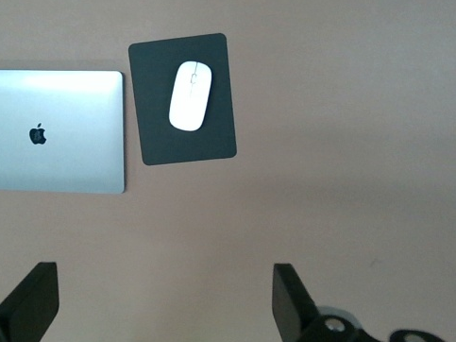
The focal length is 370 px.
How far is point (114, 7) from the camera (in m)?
0.602
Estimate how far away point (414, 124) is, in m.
0.607
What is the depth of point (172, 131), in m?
0.630
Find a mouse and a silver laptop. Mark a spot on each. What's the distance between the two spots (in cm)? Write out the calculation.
Mouse: at (194, 76), depth ~ 59.0 cm
Silver laptop: at (35, 129), depth ~ 63.3 cm
Offset across the image ~ 28.9 cm
Depth offset = 63.3 - 59.0 = 4.3 cm
Distance = sqrt(offset across the image**2 + depth offset**2) = sqrt(28.9**2 + 4.3**2) = 29.2 cm
